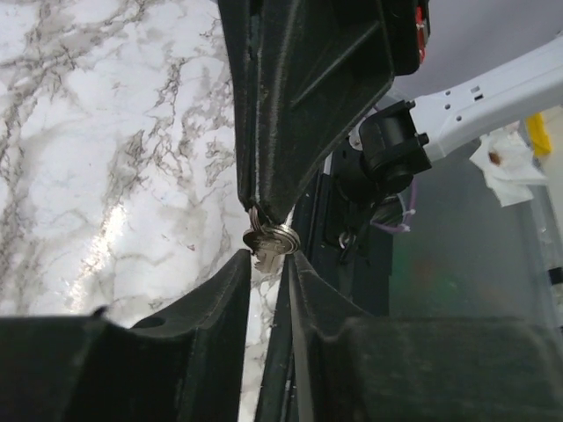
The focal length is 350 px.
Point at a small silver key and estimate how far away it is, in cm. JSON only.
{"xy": [273, 242], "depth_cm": 11.9}
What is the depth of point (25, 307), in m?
0.286
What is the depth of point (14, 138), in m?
0.336
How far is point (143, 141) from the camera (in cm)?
39.8
